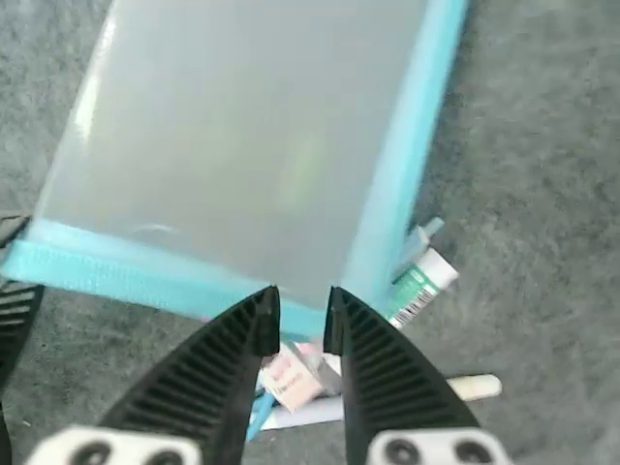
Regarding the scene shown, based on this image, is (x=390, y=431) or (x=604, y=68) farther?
(x=604, y=68)

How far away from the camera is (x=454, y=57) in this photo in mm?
211

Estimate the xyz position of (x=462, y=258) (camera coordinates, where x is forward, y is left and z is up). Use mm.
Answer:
(234, -77, -14)

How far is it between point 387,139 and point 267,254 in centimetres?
8.4

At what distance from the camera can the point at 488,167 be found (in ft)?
0.733

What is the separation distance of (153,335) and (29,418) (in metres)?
0.091

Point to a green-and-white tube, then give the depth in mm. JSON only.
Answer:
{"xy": [422, 282], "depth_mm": 218}

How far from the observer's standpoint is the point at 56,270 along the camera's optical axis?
15.0 centimetres

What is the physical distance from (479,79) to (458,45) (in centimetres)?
1.9

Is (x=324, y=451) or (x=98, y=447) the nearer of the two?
(x=98, y=447)

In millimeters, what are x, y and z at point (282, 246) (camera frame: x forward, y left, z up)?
(226, 19, -7)

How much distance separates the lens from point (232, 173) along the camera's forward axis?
21.8 cm

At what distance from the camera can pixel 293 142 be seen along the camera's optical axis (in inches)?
8.53

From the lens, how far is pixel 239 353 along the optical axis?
0.102 metres

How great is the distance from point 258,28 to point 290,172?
6.8 centimetres

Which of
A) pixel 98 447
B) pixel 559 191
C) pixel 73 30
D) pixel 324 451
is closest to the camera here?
pixel 98 447

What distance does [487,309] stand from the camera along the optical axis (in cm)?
24.0

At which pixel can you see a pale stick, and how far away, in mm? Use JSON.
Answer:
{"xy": [474, 387], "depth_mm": 245}

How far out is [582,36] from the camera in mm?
210
